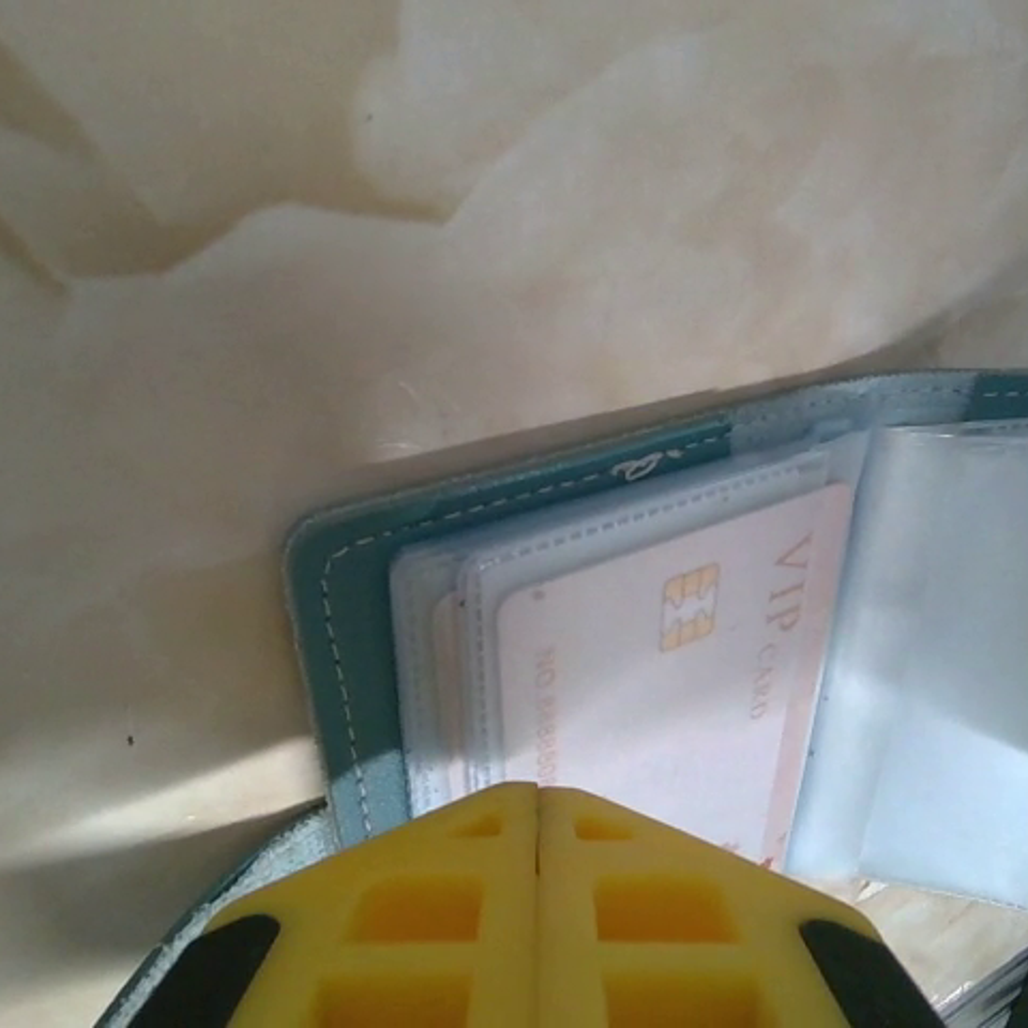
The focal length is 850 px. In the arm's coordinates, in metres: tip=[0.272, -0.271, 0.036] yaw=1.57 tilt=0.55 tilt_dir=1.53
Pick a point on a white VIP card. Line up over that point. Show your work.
White VIP card: at (662, 664)
Spot straight below the gripper: (492, 769)
Gap right in the picture: about 0.025 m
Gap up in the picture: about 0.006 m
Picture right, in the arm's axes = (cos(yaw), sin(yaw)) = (cos(1.57), sin(1.57)) = (0.001, 1.000)
Picture up, in the arm's axes = (-sin(yaw), cos(yaw)) = (-1.000, 0.001)
Move = gap right * picture right + gap up * picture up = 0.025 * (0.001, 1.000) + 0.006 * (-1.000, 0.001) = (-0.006, 0.025) m
New position = tip + move = (0.272, -0.271) + (-0.006, 0.025) = (0.266, -0.246) m
Length of the move = sqrt((-0.006)^2 + 0.025^2) = 0.026 m
Already lined up (within 0.02 m)? 0.026 >= 0.02, so no
